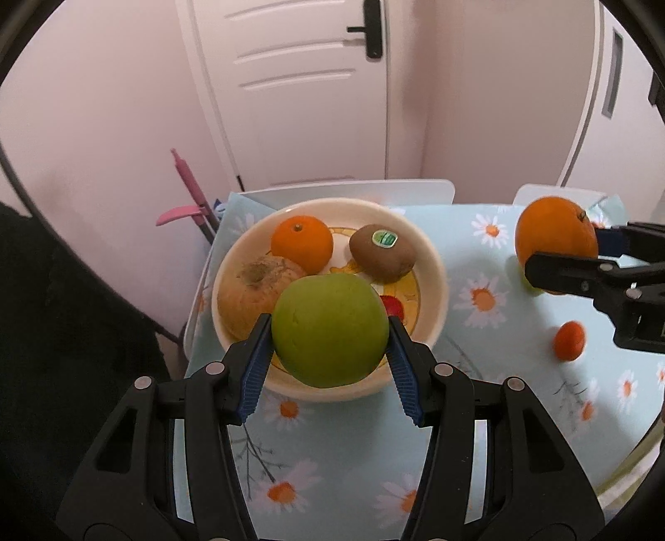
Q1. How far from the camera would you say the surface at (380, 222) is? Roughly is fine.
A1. around 257 mm

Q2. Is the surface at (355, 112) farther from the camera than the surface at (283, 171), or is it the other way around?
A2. the surface at (283, 171)

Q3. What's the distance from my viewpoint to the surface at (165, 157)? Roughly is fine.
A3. around 708 mm

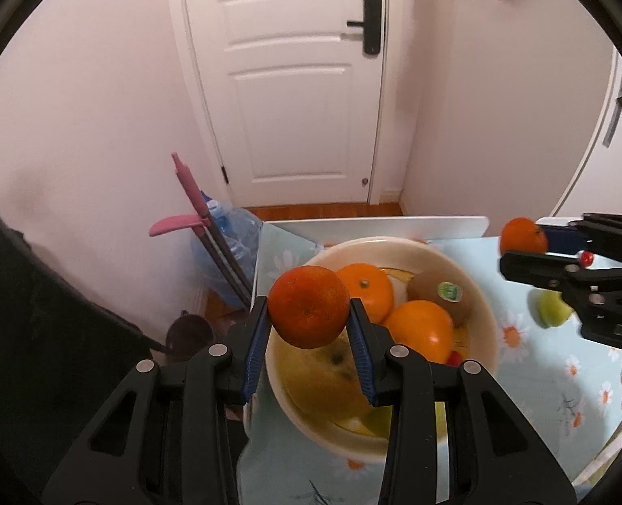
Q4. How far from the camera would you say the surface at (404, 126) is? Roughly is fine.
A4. around 983 mm

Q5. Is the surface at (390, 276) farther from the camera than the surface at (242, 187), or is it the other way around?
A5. the surface at (242, 187)

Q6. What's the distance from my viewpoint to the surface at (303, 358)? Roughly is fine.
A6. around 146 mm

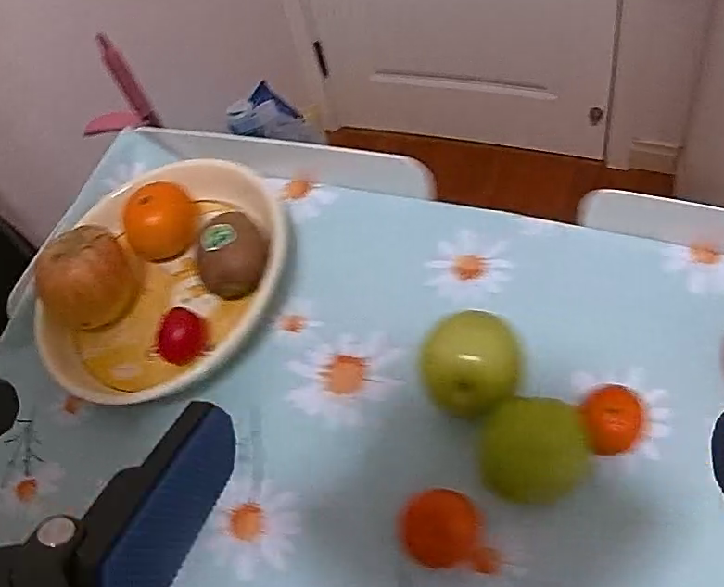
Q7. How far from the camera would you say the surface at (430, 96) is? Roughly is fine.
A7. around 1403 mm

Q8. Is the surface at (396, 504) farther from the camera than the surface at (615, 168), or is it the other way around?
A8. the surface at (615, 168)

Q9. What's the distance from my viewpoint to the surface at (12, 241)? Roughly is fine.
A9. around 620 mm

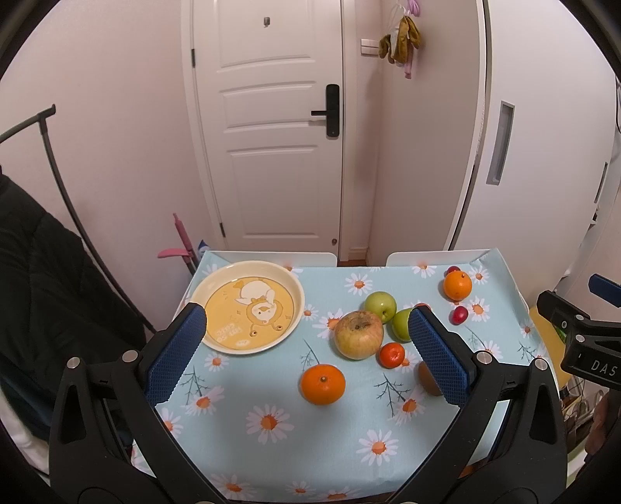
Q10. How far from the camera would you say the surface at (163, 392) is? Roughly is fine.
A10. around 61 mm

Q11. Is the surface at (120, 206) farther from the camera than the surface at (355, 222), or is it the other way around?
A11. the surface at (355, 222)

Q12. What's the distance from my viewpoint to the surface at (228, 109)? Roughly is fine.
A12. around 1054 mm

